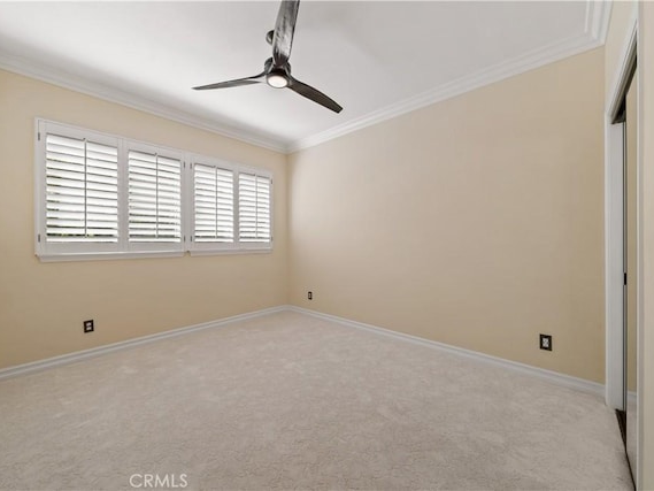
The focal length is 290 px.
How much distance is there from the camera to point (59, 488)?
50.9 inches

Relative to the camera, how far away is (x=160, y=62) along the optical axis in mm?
2485

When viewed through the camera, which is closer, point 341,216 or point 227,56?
point 227,56

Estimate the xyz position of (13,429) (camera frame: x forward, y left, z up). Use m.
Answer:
(1.68, 1.85, -1.08)

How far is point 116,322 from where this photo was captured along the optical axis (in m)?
2.95

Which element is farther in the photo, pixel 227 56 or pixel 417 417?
pixel 227 56

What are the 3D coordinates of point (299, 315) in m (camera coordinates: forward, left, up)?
(4.38, 0.42, -1.05)

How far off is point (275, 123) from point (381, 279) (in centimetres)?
243

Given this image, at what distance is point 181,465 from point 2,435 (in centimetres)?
113

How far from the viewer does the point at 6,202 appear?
7.69ft

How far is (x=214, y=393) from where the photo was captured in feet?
7.01

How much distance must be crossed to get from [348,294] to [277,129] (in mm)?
2456

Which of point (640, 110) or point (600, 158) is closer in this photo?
point (640, 110)

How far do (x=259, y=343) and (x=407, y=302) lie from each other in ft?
5.57

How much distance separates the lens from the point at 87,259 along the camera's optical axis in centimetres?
275

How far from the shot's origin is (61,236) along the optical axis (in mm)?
2599

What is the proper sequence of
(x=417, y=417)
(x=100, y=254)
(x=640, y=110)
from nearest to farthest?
(x=640, y=110)
(x=417, y=417)
(x=100, y=254)

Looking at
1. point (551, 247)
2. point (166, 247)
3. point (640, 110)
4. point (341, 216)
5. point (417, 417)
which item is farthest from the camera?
point (341, 216)

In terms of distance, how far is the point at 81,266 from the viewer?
273 centimetres

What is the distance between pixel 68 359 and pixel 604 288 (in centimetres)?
442

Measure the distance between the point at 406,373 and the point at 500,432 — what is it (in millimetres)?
854

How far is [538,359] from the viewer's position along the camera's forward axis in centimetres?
246

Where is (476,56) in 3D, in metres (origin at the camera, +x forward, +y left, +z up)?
(2.49, -1.24, 1.57)
